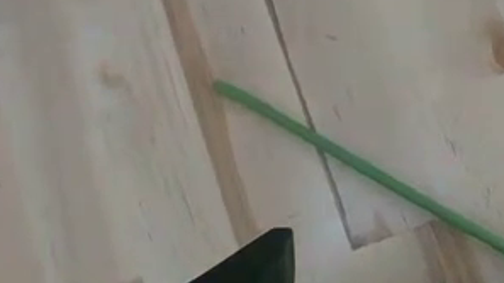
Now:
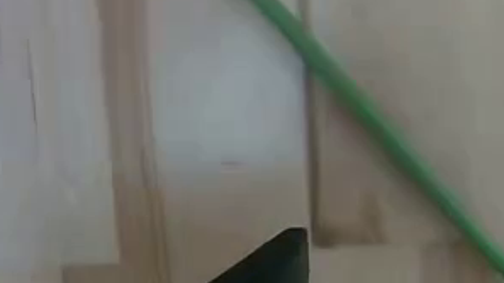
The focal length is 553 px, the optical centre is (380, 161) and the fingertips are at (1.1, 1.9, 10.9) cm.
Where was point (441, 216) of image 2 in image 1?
[421, 209]
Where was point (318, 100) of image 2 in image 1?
[330, 166]
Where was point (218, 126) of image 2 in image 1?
[282, 198]
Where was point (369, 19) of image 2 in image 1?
[344, 111]
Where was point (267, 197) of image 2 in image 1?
[317, 229]
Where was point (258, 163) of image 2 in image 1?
[308, 211]
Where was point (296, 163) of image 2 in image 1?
[329, 206]
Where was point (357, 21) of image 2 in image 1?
[338, 114]
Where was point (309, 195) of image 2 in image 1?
[342, 222]
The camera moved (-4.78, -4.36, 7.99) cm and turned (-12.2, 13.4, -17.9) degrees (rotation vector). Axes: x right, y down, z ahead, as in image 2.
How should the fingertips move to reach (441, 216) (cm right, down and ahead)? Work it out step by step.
Same point in image 1: (421, 209)
Lens distortion: small
Corrected for the turn = (421, 209) rotated by (12.2, -13.4, 17.9) degrees = (294, 82)
Disparity in x = 294 - 441 = -147 px
Pixels from centre = 294 - 380 = -86 px
Depth = (focal length * move right - pixels from centre * move ahead) / disparity = (553 * (-4.78) - (-86) * 7.99) / (-147) = (-2643.34 - (-687.14)) / (-147) = -1956.2 / (-147) = 13.3 cm
Right of the camera = (x - centre x) * depth / focal length = (441 - 380) * 13.3 / 553 = 1.5 cm
Down from the camera = (y - centre y) * depth / focal length = (216 - 161) * 13.3 / 553 = 1.3 cm
Offset = (right, down, depth) - fingertips = (1.5, 1.3, 13.3) - (1.1, 1.9, 10.9) = (0.4, -0.6, 2.4) cm
If I closed now, would that point be between the fingertips? no
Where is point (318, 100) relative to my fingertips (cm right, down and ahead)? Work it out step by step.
Same point in image 1: (330, 166)
Lens distortion: small
Corrected for the turn = (330, 166) rotated by (12.2, -13.4, 17.9) degrees = (213, 7)
Disparity in x = 213 - 318 = -105 px
Pixels from centre = 213 - 380 = -167 px
Depth = (focal length * move right - pixels from centre * move ahead) / disparity = (553 * (-4.78) - (-167) * 7.99) / (-105) = (-2643.34 - (-1334.33)) / (-105) = -1309.01 / (-105) = 12.5 cm
Right of the camera = (x - centre x) * depth / focal length = (318 - 380) * 12.5 / 553 = -1.4 cm
Down from the camera = (y - centre y) * depth / focal length = (100 - 161) * 12.5 / 553 = -1.4 cm
Offset = (right, down, depth) - fingertips = (-1.4, -1.4, 12.5) - (1.1, 1.9, 10.9) = (-2.5, -3.3, 1.6) cm
If I closed now, would that point be between the fingertips? no
